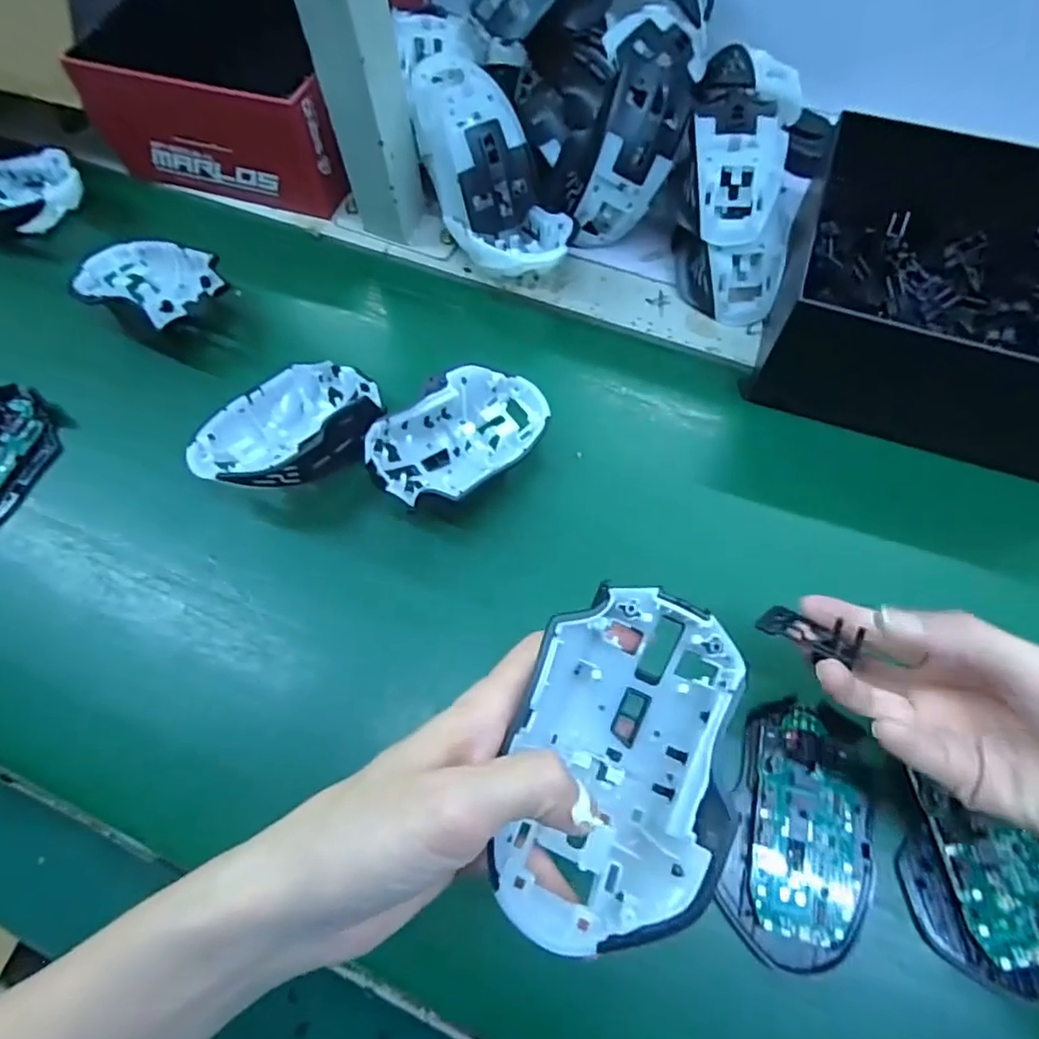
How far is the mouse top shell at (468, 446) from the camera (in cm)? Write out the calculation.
Opposite edges: (379, 487), (531, 382)
Actual size ≈ 11.2 cm
Size in pixels = √((531 − 379)² + (487 − 382)²) = 185 px
Focal length ≈ 610 px
Distance from the camera = focal length × actual size / size in pixels = 610 × 11.2 / 185 = 36.9 cm
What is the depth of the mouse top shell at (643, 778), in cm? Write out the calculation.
Opposite edges: (643, 588), (591, 958)
Actual size ≈ 12.8 cm
Size in pixels = √((643 − 591)² + (958 − 588)²) = 374 px
Distance from the camera = focal length × actual size / size in pixels = 610 × 12.8 / 374 = 20.9 cm
